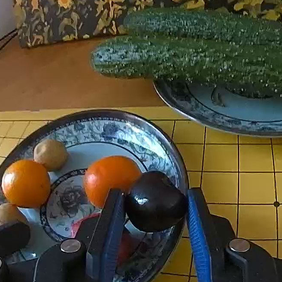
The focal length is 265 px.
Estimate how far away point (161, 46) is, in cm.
18.1
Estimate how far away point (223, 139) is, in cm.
18.3
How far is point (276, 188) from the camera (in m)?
0.150
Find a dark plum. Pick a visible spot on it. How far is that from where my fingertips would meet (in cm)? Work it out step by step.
Where the fingertips would meet: at (160, 199), depth ≈ 12.9 cm
Dark plum: at (156, 202), depth ≈ 11.2 cm
Ahead = object depth - fingertip depth = 11.2 - 12.9 = -1.7 cm
Right of the fingertips ≈ -0.2 cm
Down from the fingertips ≈ -0.4 cm
Total distance = √(ahead² + right² + down²) = √((-1.7)² + (-0.2)² + (-0.4)²) = 1.8 cm
